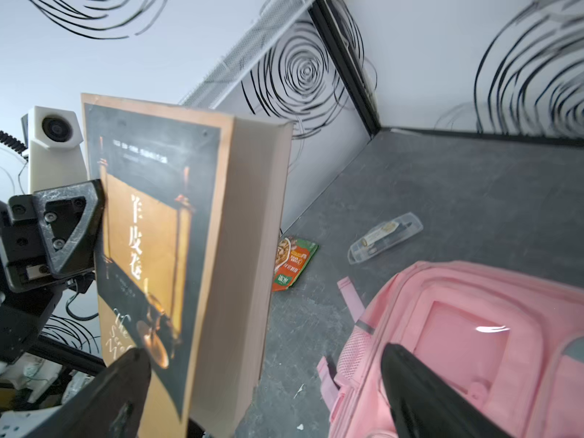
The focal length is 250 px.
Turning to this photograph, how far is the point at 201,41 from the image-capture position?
515 mm

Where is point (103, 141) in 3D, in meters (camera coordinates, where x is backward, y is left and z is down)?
(-0.143, 0.120, -0.046)

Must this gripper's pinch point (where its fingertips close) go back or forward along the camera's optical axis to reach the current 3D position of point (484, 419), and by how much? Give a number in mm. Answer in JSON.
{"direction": "back", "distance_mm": 30}

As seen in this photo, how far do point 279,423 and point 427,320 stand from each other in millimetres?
274

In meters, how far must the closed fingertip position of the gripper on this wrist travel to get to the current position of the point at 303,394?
0.374

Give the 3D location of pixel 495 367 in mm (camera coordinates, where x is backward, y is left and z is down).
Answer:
(-268, -198, 137)

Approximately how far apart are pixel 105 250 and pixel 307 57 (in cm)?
65.3

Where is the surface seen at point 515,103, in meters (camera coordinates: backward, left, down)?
(-0.480, -0.389, -0.191)

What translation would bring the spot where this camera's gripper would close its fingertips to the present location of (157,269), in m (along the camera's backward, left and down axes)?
(-0.027, 0.058, -0.025)

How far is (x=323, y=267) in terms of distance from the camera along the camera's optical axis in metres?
0.536

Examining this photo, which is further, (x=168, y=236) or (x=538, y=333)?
(x=538, y=333)

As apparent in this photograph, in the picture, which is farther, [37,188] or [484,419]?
[37,188]

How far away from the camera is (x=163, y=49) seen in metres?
0.488

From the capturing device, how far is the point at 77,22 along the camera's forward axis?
41.4 centimetres

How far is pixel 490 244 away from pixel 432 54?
14.56 inches

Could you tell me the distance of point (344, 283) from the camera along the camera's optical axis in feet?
1.583

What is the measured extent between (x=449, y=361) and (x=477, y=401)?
0.118ft

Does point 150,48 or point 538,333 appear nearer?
point 538,333

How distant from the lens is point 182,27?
1.615 feet

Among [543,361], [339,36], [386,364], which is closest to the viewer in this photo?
[386,364]

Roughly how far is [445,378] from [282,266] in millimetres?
359

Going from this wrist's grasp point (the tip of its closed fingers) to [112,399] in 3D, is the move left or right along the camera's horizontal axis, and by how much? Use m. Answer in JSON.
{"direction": "left", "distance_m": 0.041}

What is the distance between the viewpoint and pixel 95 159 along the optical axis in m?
0.154

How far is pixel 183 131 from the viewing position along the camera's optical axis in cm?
9.7

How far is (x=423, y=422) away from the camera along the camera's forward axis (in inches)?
3.11

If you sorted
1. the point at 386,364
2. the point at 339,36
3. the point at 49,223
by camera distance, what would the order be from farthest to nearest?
the point at 339,36 > the point at 49,223 > the point at 386,364

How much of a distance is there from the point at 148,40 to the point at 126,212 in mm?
517
